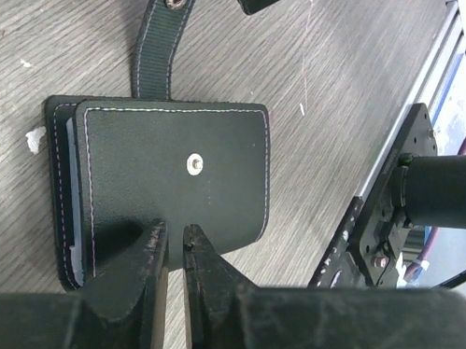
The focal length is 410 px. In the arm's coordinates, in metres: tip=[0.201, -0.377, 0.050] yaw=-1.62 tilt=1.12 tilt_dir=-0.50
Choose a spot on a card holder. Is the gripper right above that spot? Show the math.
Card holder: pixel (172, 174)
Going straight down, the gripper lands at: (122, 226)
Gap right in the image: about 0.006 m
Gap up in the image: about 0.021 m
Image right, in the arm's axes = (cos(yaw), sin(yaw)) = (cos(-1.62), sin(-1.62)) = (-0.049, -0.999)
Image up, in the arm's axes = (-sin(yaw), cos(yaw)) = (0.999, -0.049)
Move = gap right * image right + gap up * image up = 0.006 * (-0.049, -0.999) + 0.021 * (0.999, -0.049) = (0.021, -0.007) m
Target = tip + move = (0.201, -0.377) + (0.021, -0.007) = (0.222, -0.384) m
Distance to move = sqrt(0.021^2 + (-0.007)^2) = 0.022 m
Lined up (within 0.02 m)? 0.022 >= 0.02, so no
